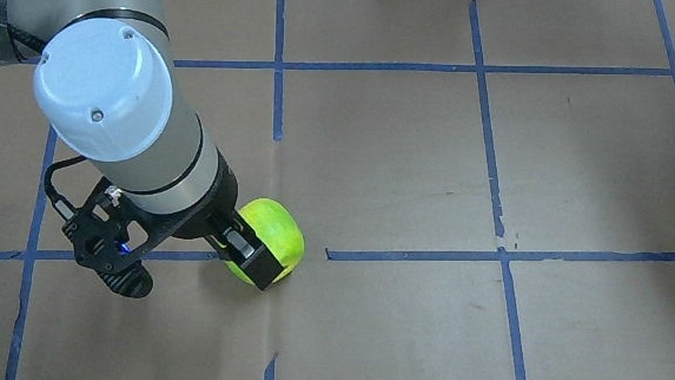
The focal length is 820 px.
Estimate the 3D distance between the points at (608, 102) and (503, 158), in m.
0.15
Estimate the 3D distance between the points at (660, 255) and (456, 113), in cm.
26.7
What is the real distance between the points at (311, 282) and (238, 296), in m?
0.07
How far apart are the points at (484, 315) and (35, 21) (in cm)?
51.9
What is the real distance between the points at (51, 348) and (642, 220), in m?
0.63
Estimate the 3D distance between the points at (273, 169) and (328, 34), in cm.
19.2
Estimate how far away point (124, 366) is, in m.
0.80
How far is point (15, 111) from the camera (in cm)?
92.6
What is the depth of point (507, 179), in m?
0.91
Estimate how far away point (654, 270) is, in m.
0.87
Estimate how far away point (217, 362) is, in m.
0.80
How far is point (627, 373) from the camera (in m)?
0.81
